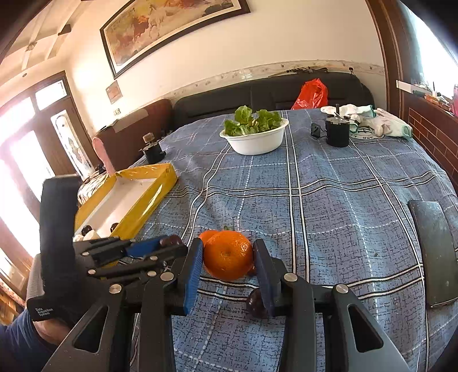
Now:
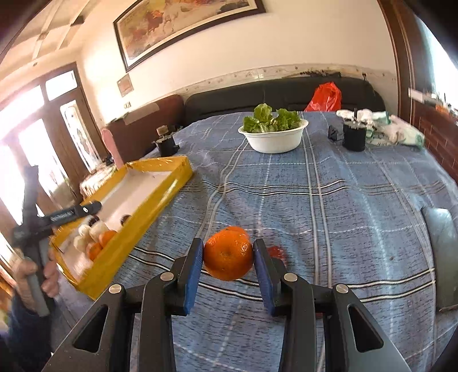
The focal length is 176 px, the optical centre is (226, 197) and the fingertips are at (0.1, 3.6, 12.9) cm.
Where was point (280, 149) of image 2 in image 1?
[261, 150]
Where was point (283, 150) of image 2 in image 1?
[264, 151]
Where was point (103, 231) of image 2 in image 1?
[95, 240]
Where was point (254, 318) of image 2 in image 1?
[233, 317]
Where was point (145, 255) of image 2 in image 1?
[134, 260]
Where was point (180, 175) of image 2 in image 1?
[165, 181]
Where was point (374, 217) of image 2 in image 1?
[356, 213]
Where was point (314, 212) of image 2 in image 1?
[293, 214]
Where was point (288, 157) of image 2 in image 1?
[269, 158]
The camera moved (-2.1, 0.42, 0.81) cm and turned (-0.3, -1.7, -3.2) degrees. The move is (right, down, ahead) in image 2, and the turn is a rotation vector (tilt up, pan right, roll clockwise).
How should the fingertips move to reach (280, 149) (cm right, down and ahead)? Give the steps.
Match in image 1: (261, 150)
Lens distortion: too large to triangulate
Estimated depth ≈ 32.4 cm
Right of the camera ≈ 10.6 cm
Down from the camera ≈ -9.4 cm
Offset = (right, down, depth) - fingertips = (10.6, -9.4, 32.4) - (0.1, 3.6, 12.9) = (10.5, -13.0, 19.5) cm
Between the fingers? no
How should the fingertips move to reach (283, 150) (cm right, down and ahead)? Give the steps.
Match in image 1: (264, 151)
Lens distortion: too large to triangulate
Estimated depth ≈ 32.7 cm
Right of the camera ≈ 11.4 cm
Down from the camera ≈ -9.3 cm
Offset = (right, down, depth) - fingertips = (11.4, -9.3, 32.7) - (0.1, 3.6, 12.9) = (11.3, -12.9, 19.8) cm
Between the fingers? no
